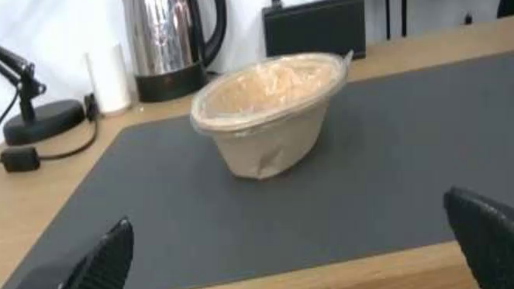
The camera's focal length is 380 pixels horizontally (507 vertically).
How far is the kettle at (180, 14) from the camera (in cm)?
75.2
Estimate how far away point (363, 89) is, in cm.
57.3
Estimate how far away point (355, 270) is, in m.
0.241
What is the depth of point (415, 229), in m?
0.265
